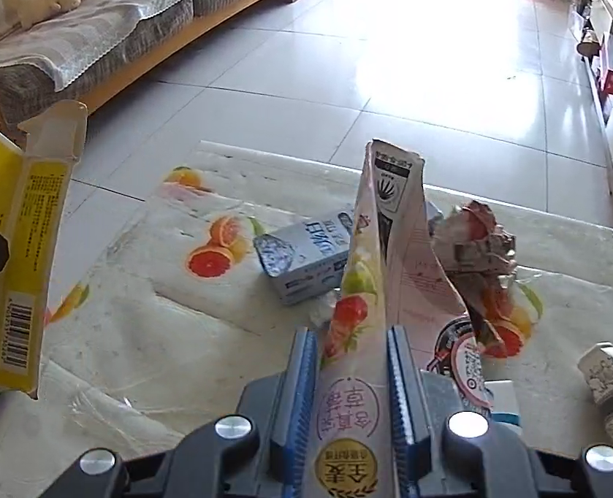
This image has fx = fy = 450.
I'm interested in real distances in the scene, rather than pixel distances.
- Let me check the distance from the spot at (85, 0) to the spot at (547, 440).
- about 1.80 m
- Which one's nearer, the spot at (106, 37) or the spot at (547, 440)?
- the spot at (547, 440)
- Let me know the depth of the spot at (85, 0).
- about 1.34 m
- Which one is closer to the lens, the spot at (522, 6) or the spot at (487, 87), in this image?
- the spot at (487, 87)
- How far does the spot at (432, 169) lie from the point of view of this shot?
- about 1.16 m
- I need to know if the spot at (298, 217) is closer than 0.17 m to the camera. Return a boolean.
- false
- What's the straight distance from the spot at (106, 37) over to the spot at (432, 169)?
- about 1.03 m
